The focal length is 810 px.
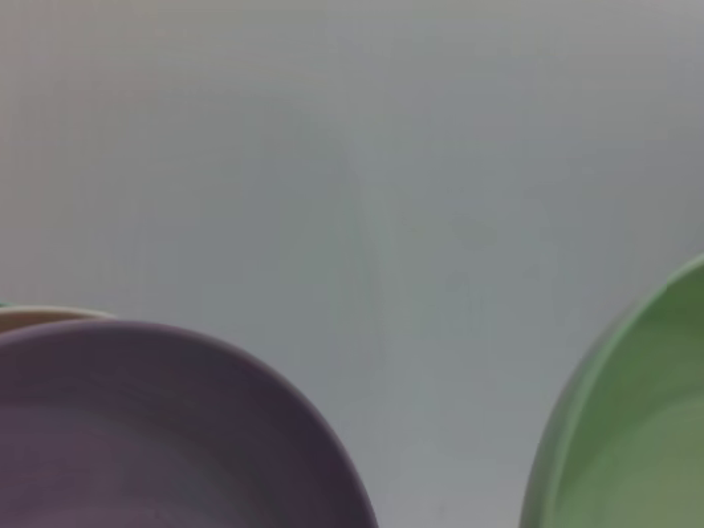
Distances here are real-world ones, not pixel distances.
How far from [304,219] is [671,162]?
33.5 cm

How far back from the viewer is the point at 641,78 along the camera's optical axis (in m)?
0.635

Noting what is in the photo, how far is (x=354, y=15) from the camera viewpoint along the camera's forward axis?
498 mm

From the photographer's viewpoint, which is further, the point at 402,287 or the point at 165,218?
the point at 402,287

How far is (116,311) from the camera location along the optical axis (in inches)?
17.19

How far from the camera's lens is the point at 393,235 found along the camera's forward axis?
52.8 centimetres

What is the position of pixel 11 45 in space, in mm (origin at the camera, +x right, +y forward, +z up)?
(-168, 396, 108)

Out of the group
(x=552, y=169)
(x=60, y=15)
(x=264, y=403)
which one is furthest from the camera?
(x=552, y=169)

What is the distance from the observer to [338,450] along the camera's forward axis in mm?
246

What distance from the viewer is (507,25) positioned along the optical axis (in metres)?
0.561

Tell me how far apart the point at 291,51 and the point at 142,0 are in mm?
91

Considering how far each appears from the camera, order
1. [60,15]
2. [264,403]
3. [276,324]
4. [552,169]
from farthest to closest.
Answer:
[552,169]
[276,324]
[60,15]
[264,403]

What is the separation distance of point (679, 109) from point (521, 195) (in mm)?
176

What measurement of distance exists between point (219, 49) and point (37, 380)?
293mm

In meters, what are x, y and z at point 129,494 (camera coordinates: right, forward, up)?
(-0.063, 0.229, -0.066)

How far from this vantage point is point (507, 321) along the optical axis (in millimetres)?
589

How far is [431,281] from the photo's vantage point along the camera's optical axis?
54.9cm

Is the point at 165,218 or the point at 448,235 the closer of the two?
the point at 165,218

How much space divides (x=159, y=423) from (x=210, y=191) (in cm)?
24.4

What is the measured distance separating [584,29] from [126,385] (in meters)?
0.488

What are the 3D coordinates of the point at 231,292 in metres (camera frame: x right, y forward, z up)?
(-0.071, 0.471, -0.017)

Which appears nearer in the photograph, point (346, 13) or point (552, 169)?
point (346, 13)

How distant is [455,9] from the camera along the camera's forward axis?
537mm
